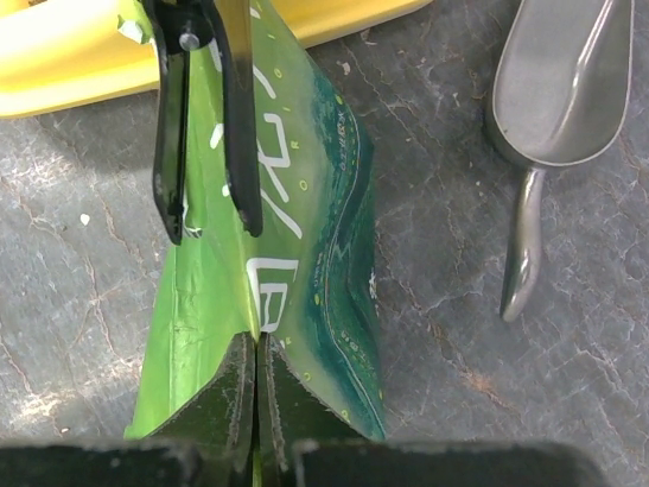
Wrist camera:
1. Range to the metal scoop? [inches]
Its depth is about 13.2 inches.
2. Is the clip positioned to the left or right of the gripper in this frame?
The answer is left.
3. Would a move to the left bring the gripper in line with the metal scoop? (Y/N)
N
